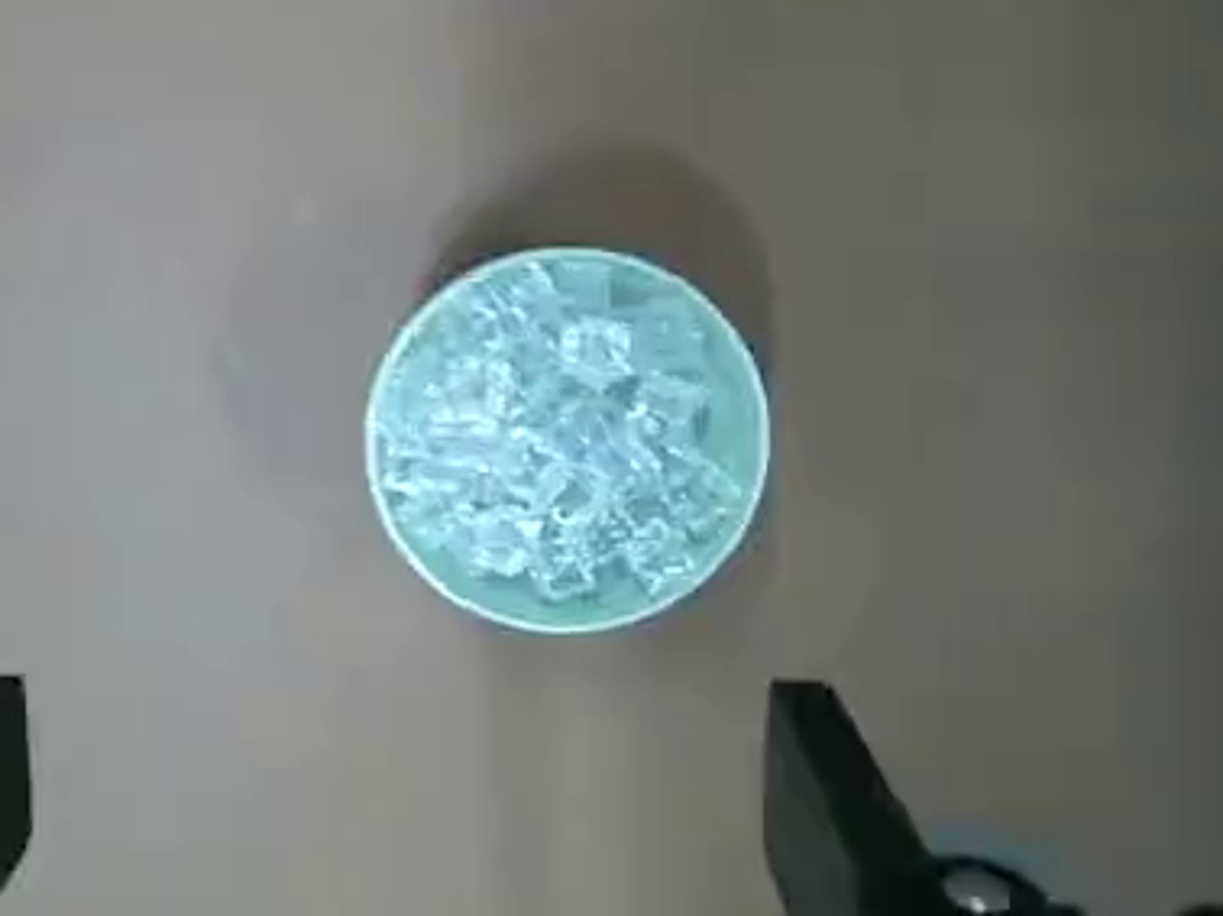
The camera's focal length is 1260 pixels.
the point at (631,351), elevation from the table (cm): 4.1
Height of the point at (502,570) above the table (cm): 5.0
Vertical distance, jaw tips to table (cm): 31.1
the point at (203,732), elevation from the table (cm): 0.0
